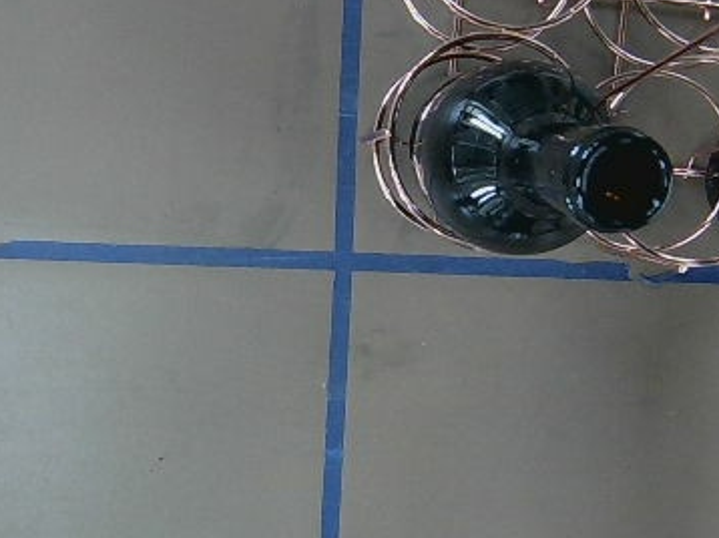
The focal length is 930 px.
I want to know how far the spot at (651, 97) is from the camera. Looks like 49.8 cm.
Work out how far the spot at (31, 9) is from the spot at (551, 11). Close to 26.9 cm.
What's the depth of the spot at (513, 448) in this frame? Roughly 51.0 cm.
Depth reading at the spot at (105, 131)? Its depth is about 47.8 cm.
